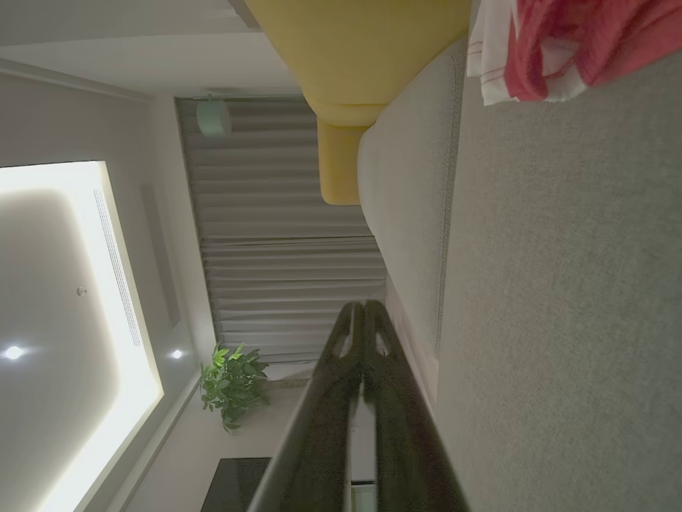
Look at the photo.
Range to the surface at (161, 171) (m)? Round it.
It's 3.5 meters away.
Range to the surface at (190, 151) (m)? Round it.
It's 3.6 meters away.
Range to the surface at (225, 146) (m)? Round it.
It's 3.6 meters away.
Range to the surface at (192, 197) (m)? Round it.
It's 3.7 meters away.
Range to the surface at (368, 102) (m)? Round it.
It's 1.5 meters away.
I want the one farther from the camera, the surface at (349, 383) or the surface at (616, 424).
The surface at (616, 424) is farther.
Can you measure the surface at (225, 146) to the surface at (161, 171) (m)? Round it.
The distance is about 0.6 meters.
